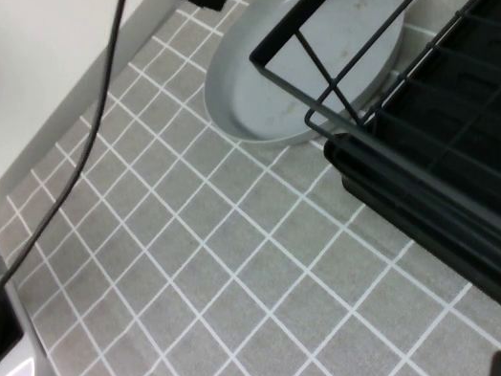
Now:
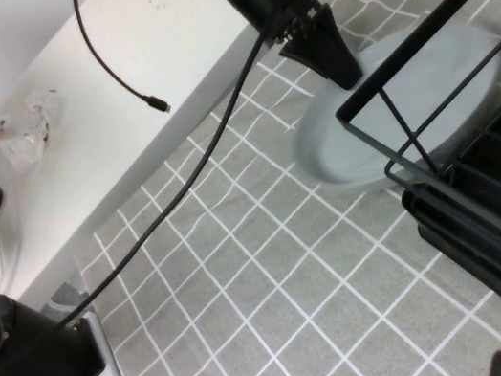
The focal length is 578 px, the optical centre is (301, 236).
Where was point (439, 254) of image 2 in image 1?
[362, 206]
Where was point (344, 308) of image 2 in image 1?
[269, 263]
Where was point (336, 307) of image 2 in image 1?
[261, 263]
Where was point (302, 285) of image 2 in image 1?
[227, 241]
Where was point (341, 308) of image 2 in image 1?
[266, 263]
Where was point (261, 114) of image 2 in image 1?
[182, 63]
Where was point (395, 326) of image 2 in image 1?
[319, 279]
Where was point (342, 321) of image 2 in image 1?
[267, 277]
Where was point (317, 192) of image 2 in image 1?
[241, 145]
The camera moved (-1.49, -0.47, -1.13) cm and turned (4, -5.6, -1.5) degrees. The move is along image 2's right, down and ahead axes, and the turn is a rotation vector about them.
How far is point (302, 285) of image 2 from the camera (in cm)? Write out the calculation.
Match in image 1: (227, 241)
Lens distortion: small
Corrected for the turn = (227, 241) rotated by (-4, 5.6, 1.5) degrees = (283, 280)
Disparity in x = 283 - 302 = -19 px
Pixels from centre = 283 - 301 = -18 px
Depth = (focal length * move right - pixels from centre * move ahead) / disparity = (578 * (-1.49) - (-18) * (-1.13)) / (-19) = (-861.22 - 20.34) / (-19) = -881.56 / (-19) = 46.4 cm
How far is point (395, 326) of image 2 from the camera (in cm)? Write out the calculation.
Match in image 1: (319, 279)
Lens distortion: small
Corrected for the turn = (319, 279) rotated by (-4, 5.6, 1.5) degrees = (375, 322)
Disparity in x = 375 - 395 = -20 px
Pixels from centre = 375 - 301 = 74 px
Depth = (focal length * move right - pixels from centre * move ahead) / disparity = (578 * (-1.49) - 74 * (-1.13)) / (-20) = (-861.22 - (-83.62)) / (-20) = -777.6 / (-20) = 38.9 cm
